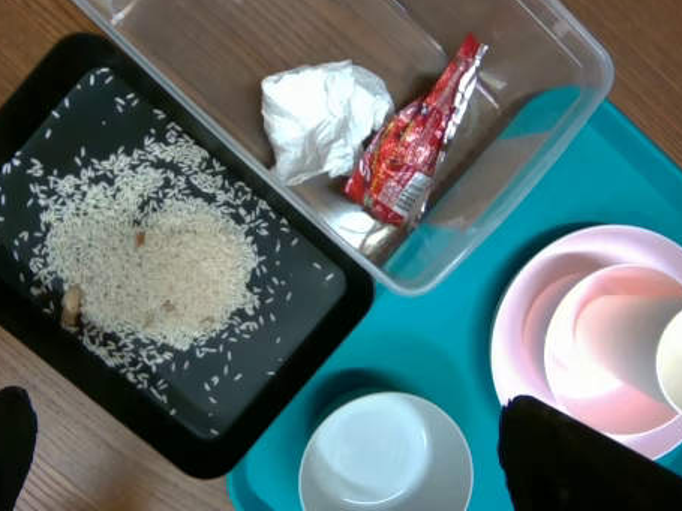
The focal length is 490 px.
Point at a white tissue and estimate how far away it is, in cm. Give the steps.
Location: (326, 101)
Opposite edges: (265, 131), (392, 107)
Span in pixels = √((392 - 265)² + (131 - 107)²) = 129 px
Actual span ≈ 8.6 cm
Depth = focal length × actual span / span in pixels = 490 × 8.6 / 129 = 32.7 cm
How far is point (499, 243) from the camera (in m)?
0.372
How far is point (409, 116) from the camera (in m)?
0.322
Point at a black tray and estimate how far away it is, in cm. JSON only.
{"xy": [284, 352], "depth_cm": 36.7}
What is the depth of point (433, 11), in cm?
33.7
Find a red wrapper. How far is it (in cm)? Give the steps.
Location: (390, 182)
Opposite edges: (374, 216), (475, 39)
Span in pixels = √((475 - 374)² + (216 - 39)²) = 204 px
Actual span ≈ 13.3 cm
Depth = focal length × actual span / span in pixels = 490 × 13.3 / 204 = 31.9 cm
